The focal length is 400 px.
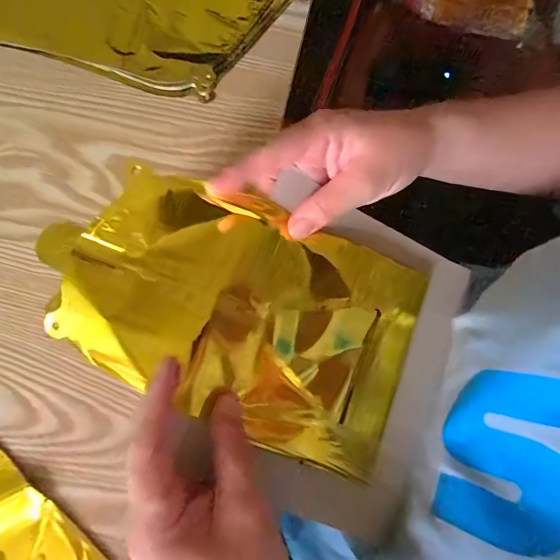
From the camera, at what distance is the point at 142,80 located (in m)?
0.353

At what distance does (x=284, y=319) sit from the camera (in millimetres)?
253

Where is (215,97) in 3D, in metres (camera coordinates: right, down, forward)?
(-0.061, -0.172, 0.354)

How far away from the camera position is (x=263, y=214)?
0.828ft

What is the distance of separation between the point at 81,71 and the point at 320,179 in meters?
0.268

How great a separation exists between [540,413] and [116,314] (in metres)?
0.213

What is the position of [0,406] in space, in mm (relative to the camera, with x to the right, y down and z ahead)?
(-211, 94, 287)

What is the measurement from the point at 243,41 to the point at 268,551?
15.57 inches

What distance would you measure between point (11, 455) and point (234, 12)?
16.72 inches

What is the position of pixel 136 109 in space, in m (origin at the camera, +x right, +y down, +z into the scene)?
(-0.135, -0.160, 0.347)

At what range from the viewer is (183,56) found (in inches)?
13.94

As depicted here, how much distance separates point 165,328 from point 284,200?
117 millimetres

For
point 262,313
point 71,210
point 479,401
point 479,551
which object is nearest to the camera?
point 479,551

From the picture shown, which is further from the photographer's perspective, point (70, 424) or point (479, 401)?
point (70, 424)

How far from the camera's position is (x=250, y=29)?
0.367 meters

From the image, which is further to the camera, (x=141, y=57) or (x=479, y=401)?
(x=141, y=57)

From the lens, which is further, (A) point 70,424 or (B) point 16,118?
(B) point 16,118

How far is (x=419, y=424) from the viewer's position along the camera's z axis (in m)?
0.286

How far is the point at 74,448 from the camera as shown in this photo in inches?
11.23

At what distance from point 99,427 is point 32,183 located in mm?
213

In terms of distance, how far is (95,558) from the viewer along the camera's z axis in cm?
26.9

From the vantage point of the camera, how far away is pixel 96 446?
0.286 m

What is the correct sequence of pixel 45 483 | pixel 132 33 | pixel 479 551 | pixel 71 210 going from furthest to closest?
pixel 132 33
pixel 71 210
pixel 45 483
pixel 479 551
